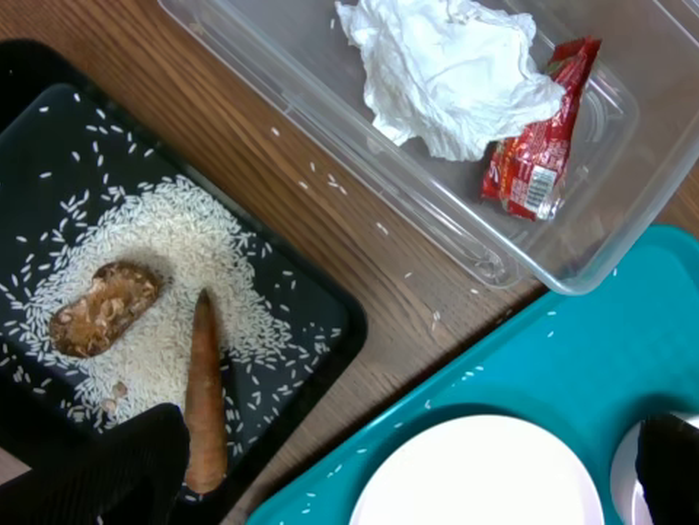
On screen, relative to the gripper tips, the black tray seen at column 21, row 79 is higher.
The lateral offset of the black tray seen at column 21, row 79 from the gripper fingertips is 0.242 meters to the left.
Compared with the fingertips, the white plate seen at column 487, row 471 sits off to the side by 0.052 meters to the right.
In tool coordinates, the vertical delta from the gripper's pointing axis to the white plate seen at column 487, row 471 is 0.211 meters down.
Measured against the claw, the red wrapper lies right.
